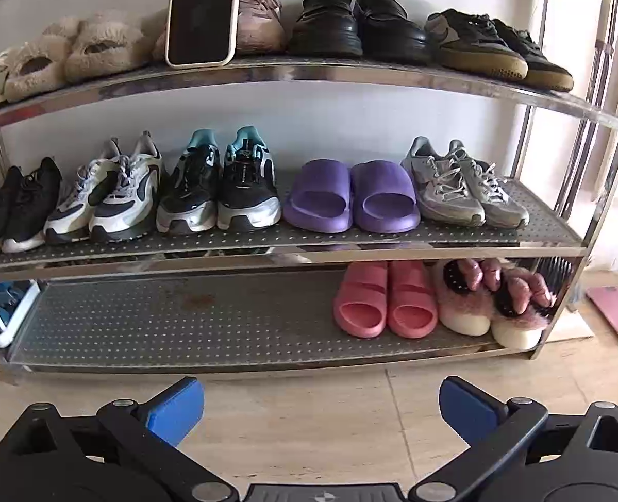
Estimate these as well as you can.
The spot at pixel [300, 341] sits 76 cm from the camera.
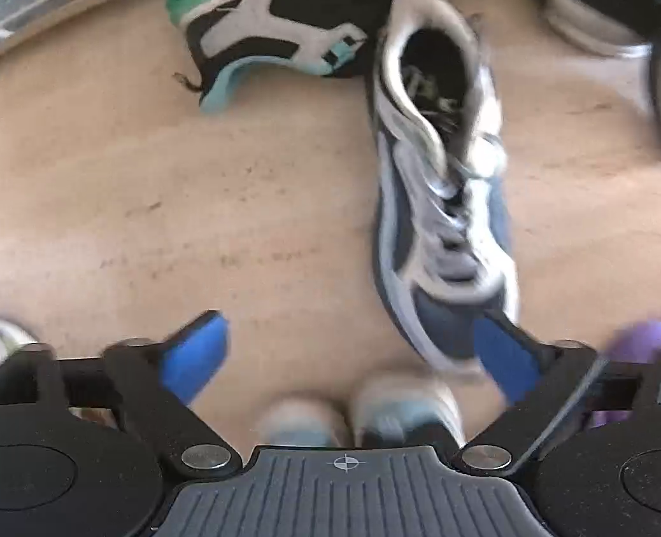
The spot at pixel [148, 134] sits 37 cm from the camera.
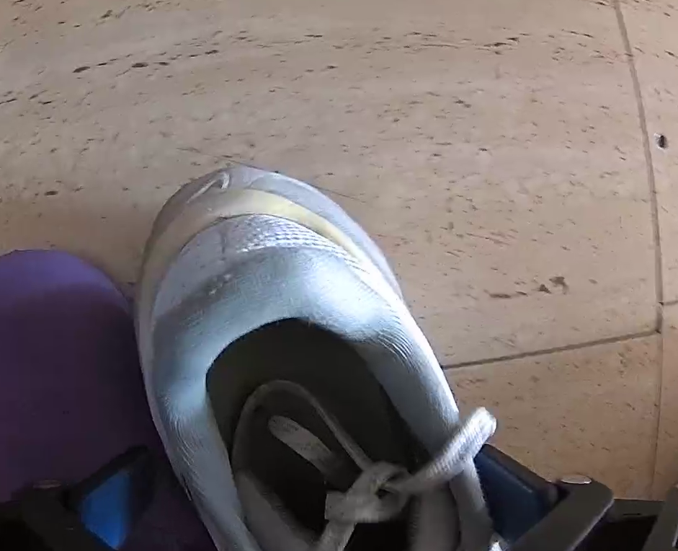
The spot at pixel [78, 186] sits 14 cm from the camera.
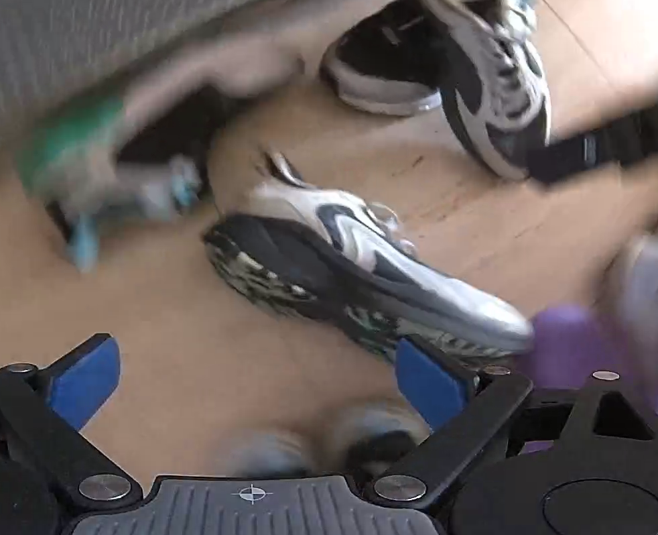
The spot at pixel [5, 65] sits 37 cm from the camera.
